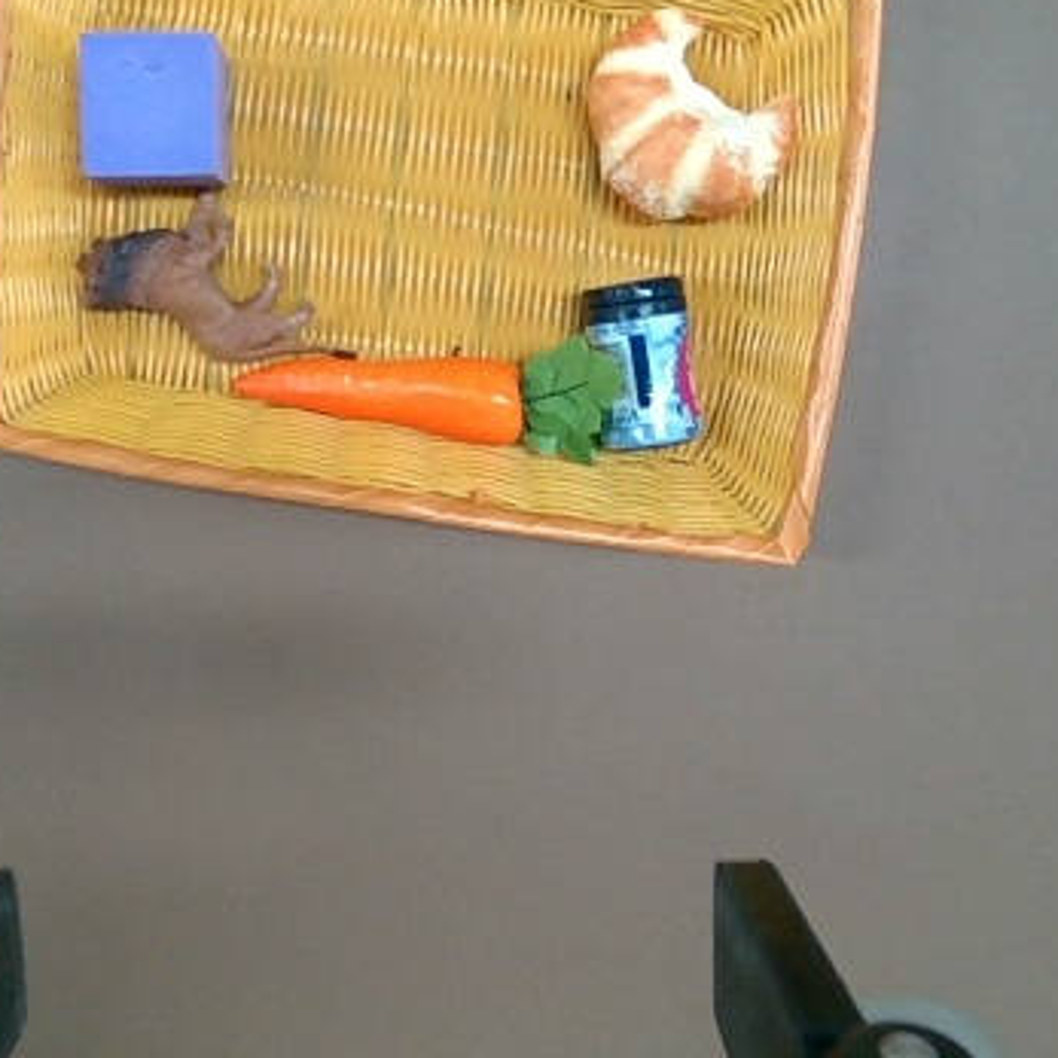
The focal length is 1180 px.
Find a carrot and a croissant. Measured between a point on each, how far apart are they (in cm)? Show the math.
Carrot: at (464, 400), depth ≈ 56.5 cm
Croissant: at (681, 157), depth ≈ 53.7 cm
Offset across the image ≈ 14.7 cm
Depth offset = 56.5 - 53.7 = 2.8 cm
Distance = √(offset across the image² + depth offset²) = √(14.7² + 2.8²) = 15.0 cm
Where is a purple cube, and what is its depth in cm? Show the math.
Position in the image: (153, 83)
Edges: (153, 32), (153, 184)
Apparent span = 184 - 32 = 152 px
Physical span ≈ 6.6 cm
Distance = focal length × physical span / apparent span = 1180 × 6.6 / 152 = 51.2 cm
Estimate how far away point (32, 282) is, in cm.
55.2
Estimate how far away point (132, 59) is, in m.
0.52
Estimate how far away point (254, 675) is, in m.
0.61
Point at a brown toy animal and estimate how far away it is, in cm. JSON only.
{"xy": [147, 266], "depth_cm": 55.8}
